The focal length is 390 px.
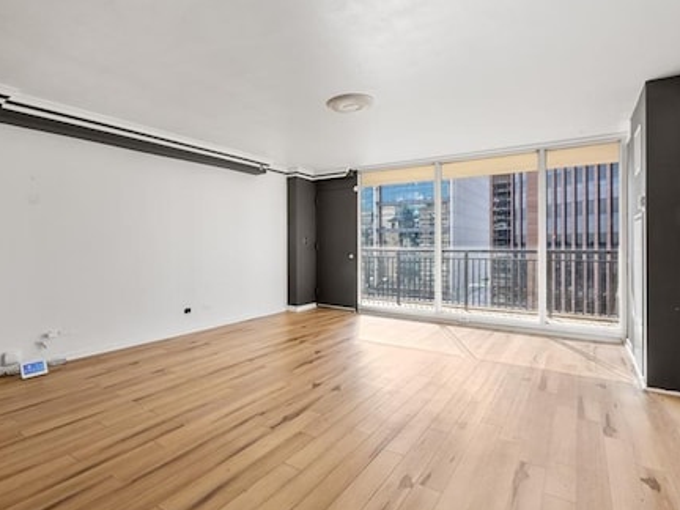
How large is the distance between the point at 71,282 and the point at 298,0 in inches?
138

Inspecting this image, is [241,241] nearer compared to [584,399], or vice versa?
[584,399]

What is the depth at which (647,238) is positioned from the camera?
11.4 feet

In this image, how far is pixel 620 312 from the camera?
526cm

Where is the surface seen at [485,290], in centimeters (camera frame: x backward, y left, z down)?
(-651, -222, 54)

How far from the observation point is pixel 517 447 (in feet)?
8.13

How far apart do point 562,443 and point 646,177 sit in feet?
7.53

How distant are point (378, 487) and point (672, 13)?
3062 millimetres

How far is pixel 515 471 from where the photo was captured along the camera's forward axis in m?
2.23

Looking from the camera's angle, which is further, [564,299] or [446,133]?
[564,299]

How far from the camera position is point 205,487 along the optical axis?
6.24 ft

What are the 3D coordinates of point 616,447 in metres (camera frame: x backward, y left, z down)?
(-2.54, -1.58, 1.12)

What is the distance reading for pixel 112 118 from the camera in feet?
12.5

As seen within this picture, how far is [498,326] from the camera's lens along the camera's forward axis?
226 inches

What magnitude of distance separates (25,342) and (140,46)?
2.94 meters

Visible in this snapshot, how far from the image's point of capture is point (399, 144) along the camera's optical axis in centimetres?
523

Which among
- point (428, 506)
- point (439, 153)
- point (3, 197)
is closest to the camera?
point (428, 506)

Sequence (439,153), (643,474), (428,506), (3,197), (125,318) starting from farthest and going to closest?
(439,153)
(125,318)
(3,197)
(643,474)
(428,506)

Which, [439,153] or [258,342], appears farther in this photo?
[439,153]

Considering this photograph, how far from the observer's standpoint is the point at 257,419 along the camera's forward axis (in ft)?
8.73

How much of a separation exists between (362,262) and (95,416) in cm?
515

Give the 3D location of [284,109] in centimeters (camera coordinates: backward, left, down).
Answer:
(-371, 57, -142)

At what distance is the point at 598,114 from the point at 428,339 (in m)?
3.02
